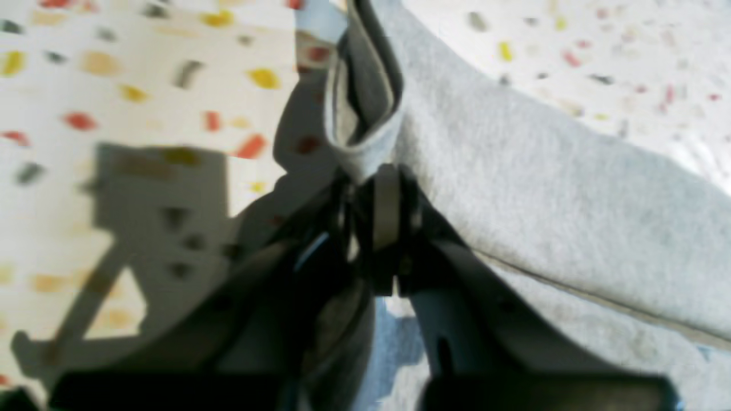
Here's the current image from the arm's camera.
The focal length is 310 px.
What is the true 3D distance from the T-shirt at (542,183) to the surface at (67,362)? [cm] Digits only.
21
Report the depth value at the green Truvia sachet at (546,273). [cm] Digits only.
Green Truvia sachet not found.
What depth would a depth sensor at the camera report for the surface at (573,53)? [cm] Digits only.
19
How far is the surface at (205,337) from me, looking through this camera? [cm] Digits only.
6
